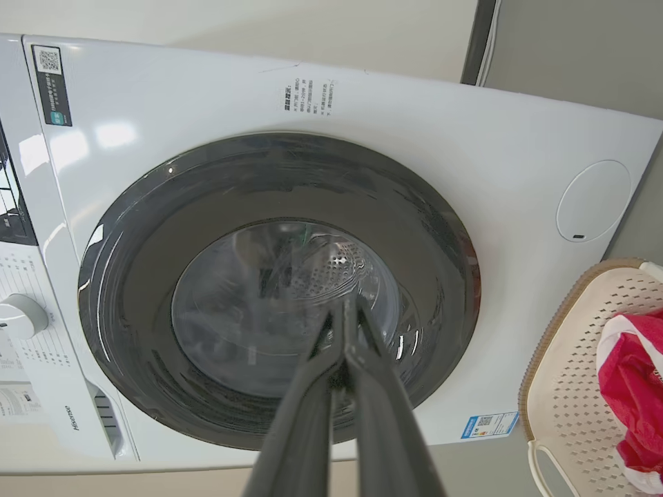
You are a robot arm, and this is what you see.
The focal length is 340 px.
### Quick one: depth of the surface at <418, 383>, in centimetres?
Depth: 48.9 centimetres.

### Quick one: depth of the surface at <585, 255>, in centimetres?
Depth: 42.4 centimetres.

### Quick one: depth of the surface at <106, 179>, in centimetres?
Depth: 36.1 centimetres.

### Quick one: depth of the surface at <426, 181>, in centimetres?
Depth: 37.0 centimetres.

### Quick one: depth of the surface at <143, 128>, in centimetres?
Depth: 33.8 centimetres.

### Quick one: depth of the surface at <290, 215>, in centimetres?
Depth: 35.3 centimetres.

